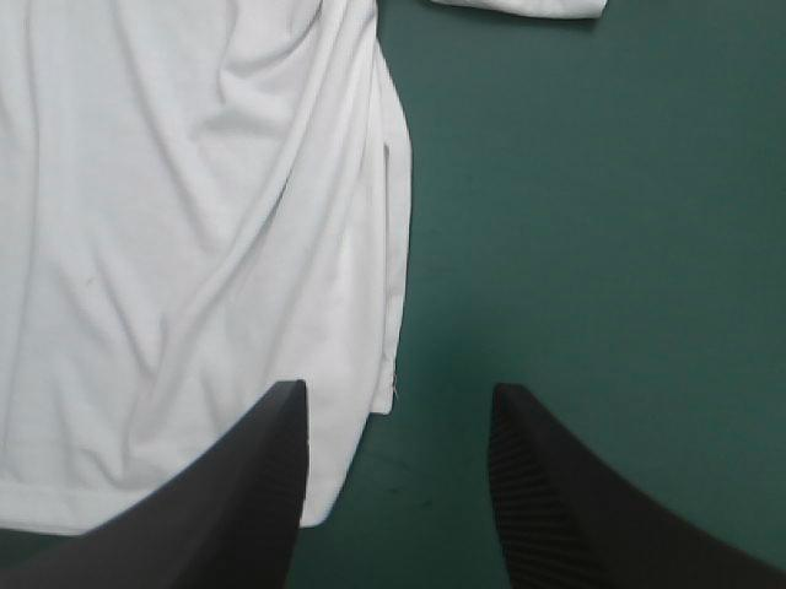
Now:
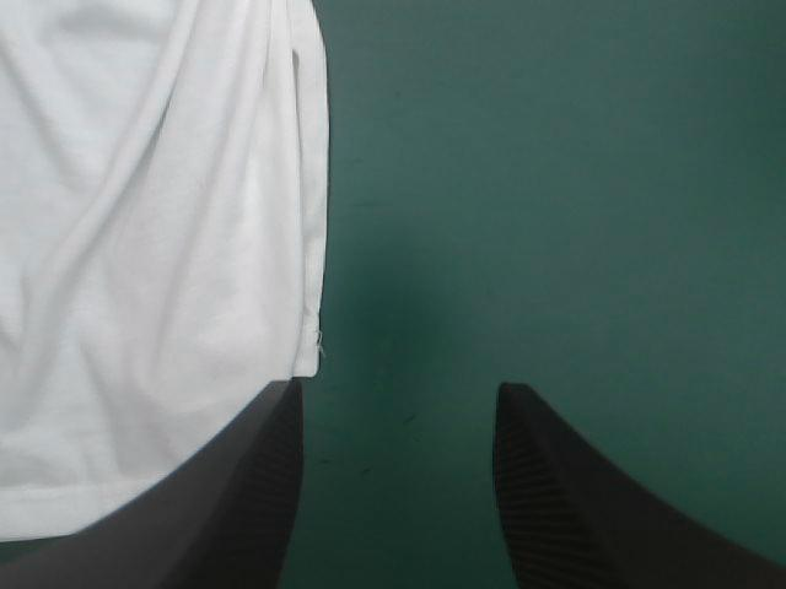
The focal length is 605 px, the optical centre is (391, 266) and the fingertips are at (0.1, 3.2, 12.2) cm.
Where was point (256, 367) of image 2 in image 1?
[340, 401]
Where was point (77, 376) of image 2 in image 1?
[197, 401]
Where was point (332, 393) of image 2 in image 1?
[403, 430]
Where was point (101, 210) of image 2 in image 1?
[227, 268]
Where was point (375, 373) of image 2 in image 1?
[440, 414]
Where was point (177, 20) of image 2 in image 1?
[295, 121]
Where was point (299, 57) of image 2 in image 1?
[389, 149]
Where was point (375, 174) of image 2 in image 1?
[448, 244]
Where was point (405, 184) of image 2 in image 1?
[474, 253]
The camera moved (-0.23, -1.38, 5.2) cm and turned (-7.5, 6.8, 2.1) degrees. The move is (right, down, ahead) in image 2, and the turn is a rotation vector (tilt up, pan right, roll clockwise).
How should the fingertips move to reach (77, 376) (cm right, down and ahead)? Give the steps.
Same point in image 1: (197, 401)
Lens distortion: small
Without the rotation = (197, 401) rotated by (7.5, -6.8, -2.1) degrees = (123, 332)
Parallax in x = 123 - 77 = 46 px
Pixels from centre = 123 - 391 = -268 px
Depth = (focal length · move right - pixels from centre · move ahead) / parallax = (605 · (-0.23) - (-268) · 5.2) / 46 = (-139.15 - (-1393.6)) / 46 = 1254.45 / 46 = 27.3 cm
Right of the camera ≈ -14.0 cm
Down from the camera ≈ 4.9 cm
From the fingertips = (right, down, depth) - fingertips = (-14.0, 4.9, 27.3) - (0.1, 3.2, 12.2) = (-14.1, 1.7, 15.1) cm
If I closed now, would that point be between the fingertips? no
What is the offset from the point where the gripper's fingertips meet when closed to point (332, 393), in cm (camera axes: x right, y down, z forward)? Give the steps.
Same point in image 1: (403, 430)
Lens distortion: small
Without the rotation = (403, 430) rotated by (7.5, -6.8, -2.1) degrees = (336, 349)
Parallax in y = 349 - 393 = -44 px
Pixels from centre = 349 - 266 = 83 px
Depth = (focal length · move down - pixels from centre · move ahead) / parallax = (605 · (-1.38) - 83 · 5.2) / (-44) = (-834.9 - 431.6) / (-44) = -1266.5 / (-44) = 28.8 cm
Right of the camera = (x - centre x) · depth / focal length = (332 - 391) · 28.8 / 605 = -2.8 cm
Down from the camera = (y - centre y) · depth / focal length = (393 - 266) · 28.8 / 605 = 6.0 cm
From the fingertips = (right, down, depth) - fingertips = (-2.8, 6.0, 28.8) - (0.1, 3.2, 12.2) = (-2.9, 2.8, 16.6) cm
If I closed now, would that point be between the fingertips? no
